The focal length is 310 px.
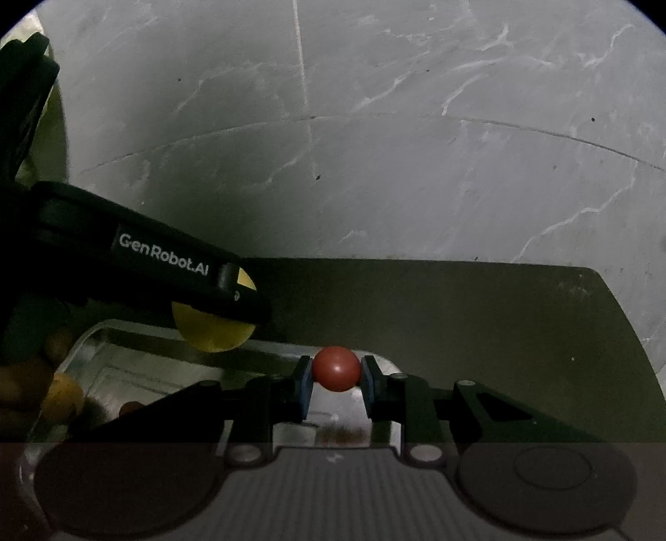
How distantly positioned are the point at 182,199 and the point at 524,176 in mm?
351

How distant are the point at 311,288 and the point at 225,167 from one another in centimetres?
14.6

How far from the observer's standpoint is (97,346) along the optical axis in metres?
0.242

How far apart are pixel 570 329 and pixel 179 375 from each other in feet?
1.136

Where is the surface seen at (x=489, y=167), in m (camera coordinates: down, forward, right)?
(-0.109, 0.234, 0.139)

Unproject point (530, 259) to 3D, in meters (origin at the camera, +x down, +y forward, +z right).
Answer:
(-0.032, 0.288, 0.217)

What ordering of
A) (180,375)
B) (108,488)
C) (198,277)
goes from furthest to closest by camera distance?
(180,375) > (198,277) > (108,488)

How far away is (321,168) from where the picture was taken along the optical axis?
263mm

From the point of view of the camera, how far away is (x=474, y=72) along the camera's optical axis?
0.592 feet

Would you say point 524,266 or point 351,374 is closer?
point 351,374

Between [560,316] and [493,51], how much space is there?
242mm

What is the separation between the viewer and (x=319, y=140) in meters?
0.244

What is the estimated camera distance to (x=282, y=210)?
0.974 feet

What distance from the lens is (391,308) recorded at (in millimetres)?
262

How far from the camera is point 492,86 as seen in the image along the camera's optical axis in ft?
0.606

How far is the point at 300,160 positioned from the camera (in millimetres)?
259

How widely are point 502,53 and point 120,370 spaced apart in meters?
0.429

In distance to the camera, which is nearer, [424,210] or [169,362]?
[169,362]

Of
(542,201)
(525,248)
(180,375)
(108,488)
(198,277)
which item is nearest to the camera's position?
(108,488)

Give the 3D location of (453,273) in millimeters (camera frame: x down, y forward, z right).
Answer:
(-15, 290, 118)

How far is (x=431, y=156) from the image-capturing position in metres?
0.239

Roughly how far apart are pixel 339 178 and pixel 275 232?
0.092 metres

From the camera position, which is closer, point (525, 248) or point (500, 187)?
point (500, 187)
